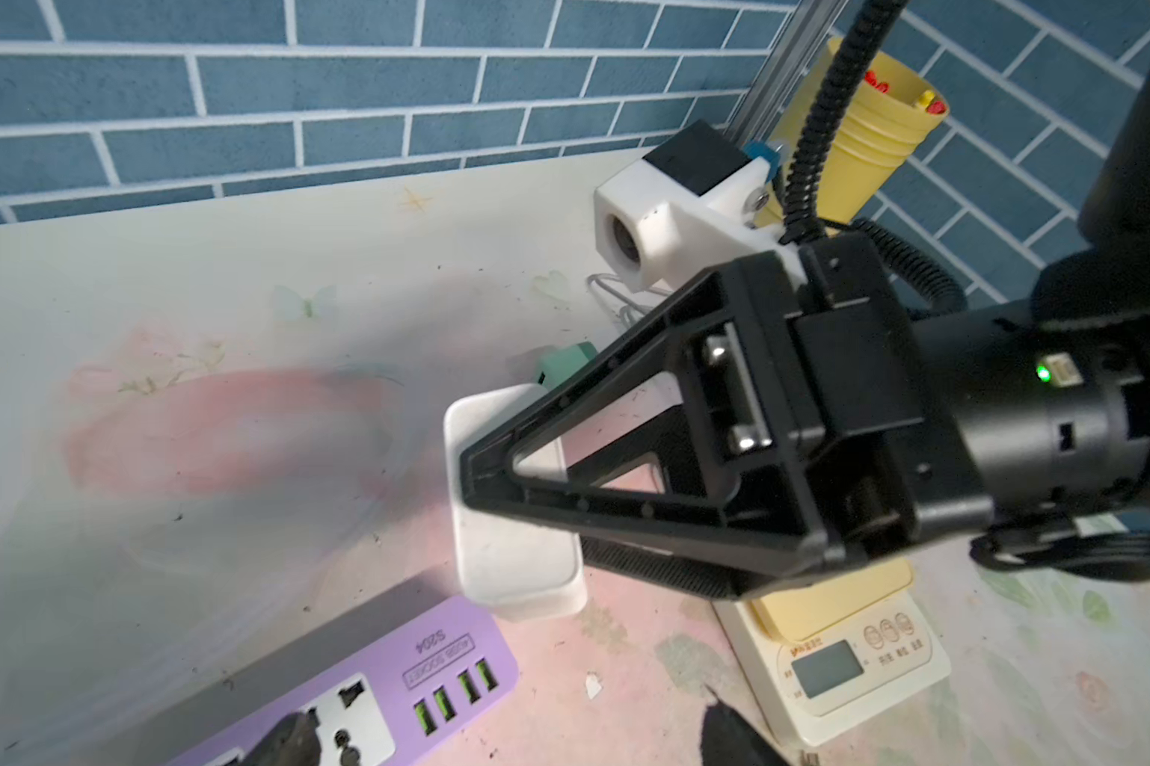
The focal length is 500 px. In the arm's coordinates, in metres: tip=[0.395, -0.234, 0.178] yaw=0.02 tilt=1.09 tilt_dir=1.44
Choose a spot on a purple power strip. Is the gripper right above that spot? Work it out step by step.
Purple power strip: at (416, 661)
Spot straight below the gripper: (409, 763)
Error right in the image ≈ -0.004 m
Error up in the image ≈ 0.034 m
Image right, in the arm's axes = (cos(yaw), sin(yaw)) = (cos(0.02), sin(0.02)) = (1.000, 0.020)
Image up, in the arm's axes = (-sin(yaw), cos(yaw)) = (-0.020, 1.000)
Move = error right × image right + error up × image up = -0.004 × (1.000, 0.020) + 0.034 × (-0.020, 1.000) = (-0.005, 0.034) m
Target = tip + move = (0.395, -0.234) + (-0.005, 0.034) = (0.390, -0.200) m
Length of the move = √((-0.005)² + 0.034²) = 0.034 m
Lined up (within 0.02 m)? 0.034 ≥ 0.02, so no
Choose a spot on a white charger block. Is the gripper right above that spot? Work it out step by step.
White charger block: at (517, 561)
Spot straight below the gripper: (409, 763)
Error right in the image ≈ 0.012 m
Error up in the image ≈ 0.041 m
Image right, in the arm's axes = (cos(yaw), sin(yaw)) = (cos(0.02), sin(0.02)) = (1.000, 0.020)
Image up, in the arm's axes = (-sin(yaw), cos(yaw)) = (-0.020, 1.000)
Move = error right × image right + error up × image up = 0.012 × (1.000, 0.020) + 0.041 × (-0.020, 1.000) = (0.011, 0.041) m
Target = tip + move = (0.395, -0.234) + (0.011, 0.041) = (0.406, -0.193) m
Length of the move = √(0.011² + 0.041²) = 0.042 m
Lined up (within 0.02 m)? 0.042 ≥ 0.02, so no
